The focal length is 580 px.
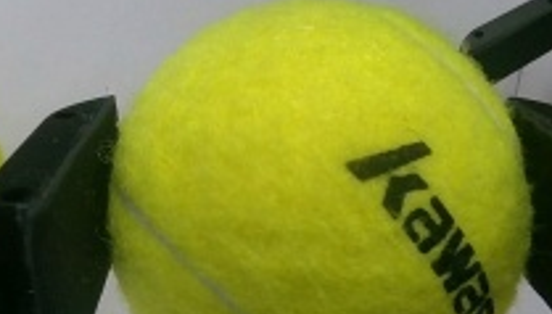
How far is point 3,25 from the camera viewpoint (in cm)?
25.5

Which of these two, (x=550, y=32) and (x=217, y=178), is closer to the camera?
(x=217, y=178)

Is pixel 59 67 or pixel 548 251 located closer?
pixel 548 251

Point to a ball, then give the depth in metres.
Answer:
(320, 199), 0.058 metres

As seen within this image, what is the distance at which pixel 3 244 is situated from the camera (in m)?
0.073

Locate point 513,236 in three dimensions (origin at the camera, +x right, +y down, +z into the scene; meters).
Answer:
(0.030, 0.010, 0.071)

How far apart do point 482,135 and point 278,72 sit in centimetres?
2.5

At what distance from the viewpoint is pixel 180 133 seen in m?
0.065

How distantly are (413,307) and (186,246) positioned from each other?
0.026 metres

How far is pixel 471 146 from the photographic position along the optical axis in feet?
0.213

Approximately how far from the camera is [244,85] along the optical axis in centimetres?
6.4

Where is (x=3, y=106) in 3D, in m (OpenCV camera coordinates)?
(-0.109, -0.020, 0.229)

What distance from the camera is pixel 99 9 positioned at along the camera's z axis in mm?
273

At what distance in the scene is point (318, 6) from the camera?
74 millimetres

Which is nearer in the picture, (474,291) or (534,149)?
(474,291)

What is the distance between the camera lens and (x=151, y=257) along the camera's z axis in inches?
2.73

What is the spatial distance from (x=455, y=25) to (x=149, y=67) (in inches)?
6.68
